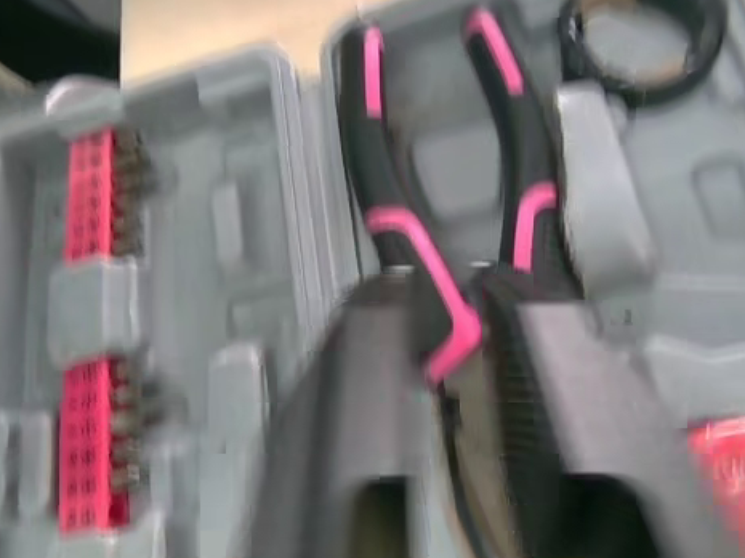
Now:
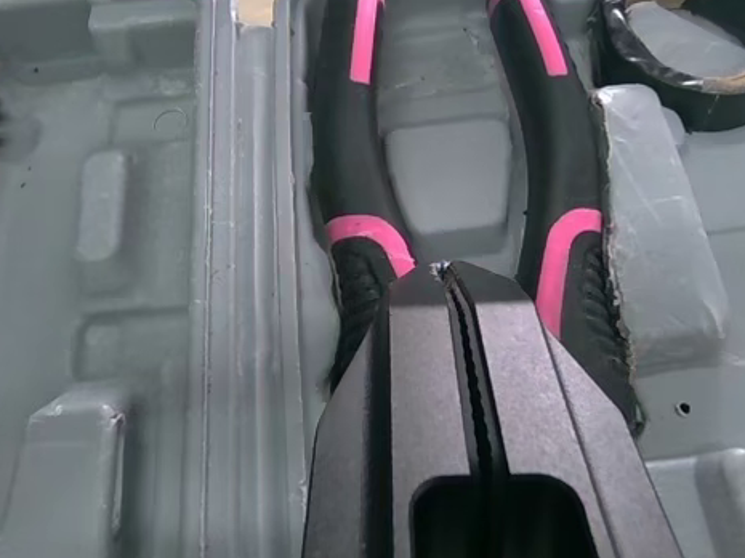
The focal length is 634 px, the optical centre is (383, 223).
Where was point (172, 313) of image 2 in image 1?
[282, 288]
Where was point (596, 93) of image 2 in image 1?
[557, 95]
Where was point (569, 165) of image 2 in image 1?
[533, 158]
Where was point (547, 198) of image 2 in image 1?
[518, 184]
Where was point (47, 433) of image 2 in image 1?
[220, 371]
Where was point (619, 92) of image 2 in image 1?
[571, 94]
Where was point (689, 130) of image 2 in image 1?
[634, 111]
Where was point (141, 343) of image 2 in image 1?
[267, 311]
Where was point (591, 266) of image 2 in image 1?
[550, 229]
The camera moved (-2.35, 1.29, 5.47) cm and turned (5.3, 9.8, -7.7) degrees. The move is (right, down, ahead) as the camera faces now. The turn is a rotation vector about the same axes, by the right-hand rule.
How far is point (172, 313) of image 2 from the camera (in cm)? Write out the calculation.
Match in image 1: (282, 288)
Lens distortion: small
Without the rotation = (282, 288) rotated by (-5.3, -9.8, 7.7) degrees = (152, 330)
Parallax in x = 152 - 172 = -20 px
Pixels from centre = 152 - 383 = -231 px
Depth = (focal length * move right - pixels from centre * move ahead) / parallax = (634 * (-2.35) - (-231) * 5.47) / (-20) = (-1489.9 - (-1263.57)) / (-20) = -226.33 / (-20) = 11.3 cm
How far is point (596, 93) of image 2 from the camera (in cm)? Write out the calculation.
Match in image 1: (557, 95)
Lens distortion: small
Without the rotation = (557, 95) rotated by (-5.3, -9.8, 7.7) degrees = (454, 174)
Parallax in x = 454 - 596 = -142 px
Pixels from centre = 454 - 383 = 71 px
Depth = (focal length * move right - pixels from centre * move ahead) / parallax = (634 * (-2.35) - 71 * 5.47) / (-142) = (-1489.9 - 388.37) / (-142) = -1878.27 / (-142) = 13.2 cm
